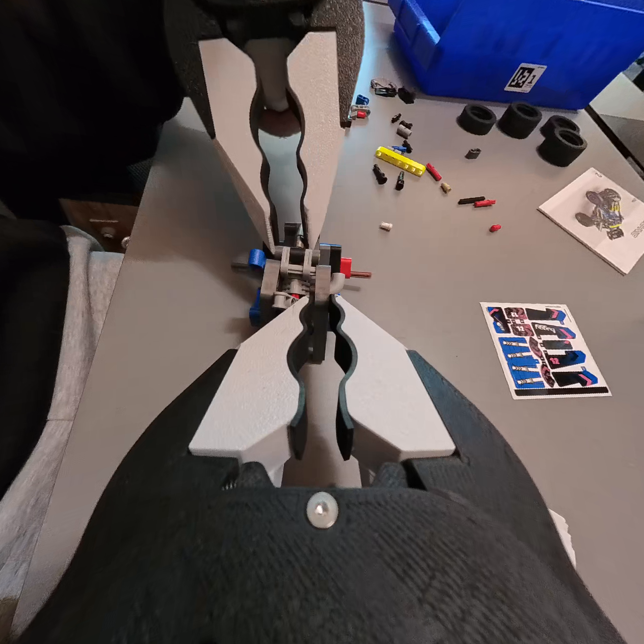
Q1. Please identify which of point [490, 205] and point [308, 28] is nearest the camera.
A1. point [308, 28]

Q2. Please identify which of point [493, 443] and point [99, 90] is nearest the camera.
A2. point [493, 443]

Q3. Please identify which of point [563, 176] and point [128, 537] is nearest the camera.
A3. point [128, 537]

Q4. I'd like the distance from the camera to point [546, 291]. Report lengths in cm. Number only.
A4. 24.3

